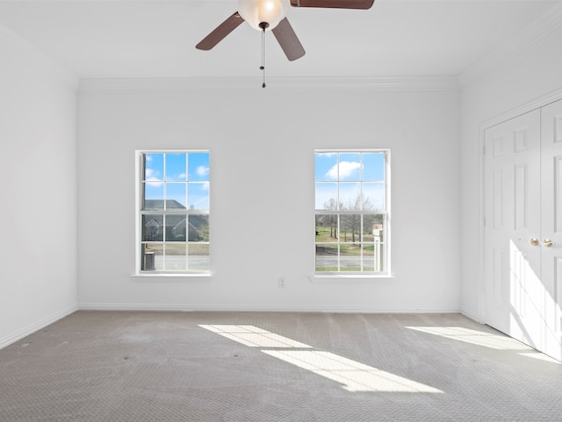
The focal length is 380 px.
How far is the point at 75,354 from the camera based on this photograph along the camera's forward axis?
3165mm

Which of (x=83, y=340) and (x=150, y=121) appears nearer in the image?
(x=83, y=340)

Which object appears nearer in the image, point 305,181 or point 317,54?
point 317,54

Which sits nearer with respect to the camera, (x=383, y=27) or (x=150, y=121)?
(x=383, y=27)

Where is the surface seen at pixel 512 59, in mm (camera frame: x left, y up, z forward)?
(-2190, 1434, 3709)

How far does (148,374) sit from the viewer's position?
9.15 feet

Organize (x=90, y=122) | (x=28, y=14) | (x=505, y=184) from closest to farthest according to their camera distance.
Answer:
1. (x=28, y=14)
2. (x=505, y=184)
3. (x=90, y=122)

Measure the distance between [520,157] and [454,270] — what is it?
1.59 meters

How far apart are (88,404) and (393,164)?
3857 millimetres

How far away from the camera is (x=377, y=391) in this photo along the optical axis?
2.58 metres

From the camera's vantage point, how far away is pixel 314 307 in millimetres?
4616

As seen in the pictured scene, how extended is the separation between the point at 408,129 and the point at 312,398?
11.0 ft

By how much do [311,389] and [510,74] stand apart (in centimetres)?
340

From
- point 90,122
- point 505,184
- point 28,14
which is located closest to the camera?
point 28,14

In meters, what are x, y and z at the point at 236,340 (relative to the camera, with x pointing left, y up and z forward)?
(0.42, -1.21, 3.57)

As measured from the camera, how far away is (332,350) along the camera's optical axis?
334cm

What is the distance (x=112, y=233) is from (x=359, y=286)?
10.1ft

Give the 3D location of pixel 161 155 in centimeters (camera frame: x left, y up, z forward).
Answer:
(152, 70, 481)

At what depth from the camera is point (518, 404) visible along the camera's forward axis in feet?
8.02

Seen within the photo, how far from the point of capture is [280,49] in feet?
12.4

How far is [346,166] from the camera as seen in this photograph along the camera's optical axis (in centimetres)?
486

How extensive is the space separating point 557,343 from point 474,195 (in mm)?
1722

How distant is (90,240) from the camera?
4602 millimetres
